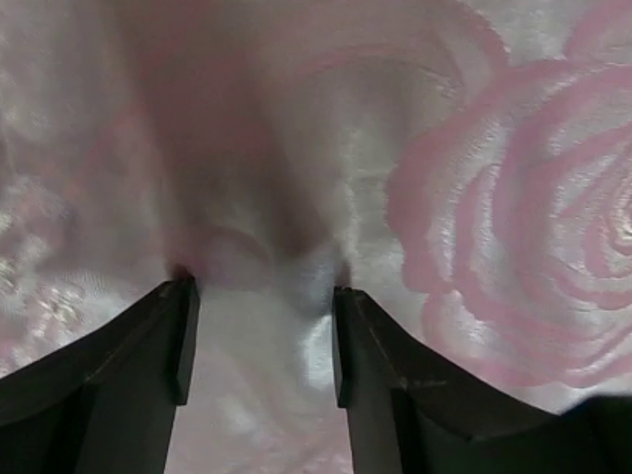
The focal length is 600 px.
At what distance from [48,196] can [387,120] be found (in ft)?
0.246

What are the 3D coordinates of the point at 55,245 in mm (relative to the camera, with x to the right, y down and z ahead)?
(-60, 2, 135)

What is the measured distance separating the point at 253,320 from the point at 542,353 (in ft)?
0.289

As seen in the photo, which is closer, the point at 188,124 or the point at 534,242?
the point at 188,124

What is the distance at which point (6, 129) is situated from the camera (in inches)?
4.55

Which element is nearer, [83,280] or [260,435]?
[83,280]

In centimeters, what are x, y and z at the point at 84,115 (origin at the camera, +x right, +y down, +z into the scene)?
(-4.6, -2.4, 11.7)

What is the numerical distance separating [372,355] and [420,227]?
54 millimetres

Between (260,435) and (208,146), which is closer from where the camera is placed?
(208,146)

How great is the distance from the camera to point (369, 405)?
100mm

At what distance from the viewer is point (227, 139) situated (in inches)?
4.93

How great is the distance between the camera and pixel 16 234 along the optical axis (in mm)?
130

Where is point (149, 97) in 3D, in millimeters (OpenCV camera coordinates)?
(-33, -28, 117)

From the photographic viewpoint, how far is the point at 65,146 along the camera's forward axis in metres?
0.121

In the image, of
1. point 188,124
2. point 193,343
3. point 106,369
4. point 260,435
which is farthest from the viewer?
point 260,435

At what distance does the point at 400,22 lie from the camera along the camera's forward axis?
11.7cm

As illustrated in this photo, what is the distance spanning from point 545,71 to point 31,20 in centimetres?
10.3

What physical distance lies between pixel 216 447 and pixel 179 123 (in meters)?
0.113

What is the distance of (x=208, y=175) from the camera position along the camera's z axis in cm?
13.0

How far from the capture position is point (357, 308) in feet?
0.416

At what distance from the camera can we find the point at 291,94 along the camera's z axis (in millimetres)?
122

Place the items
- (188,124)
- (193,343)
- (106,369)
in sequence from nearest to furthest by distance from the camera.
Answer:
1. (106,369)
2. (188,124)
3. (193,343)

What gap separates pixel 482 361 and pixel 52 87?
0.137 m
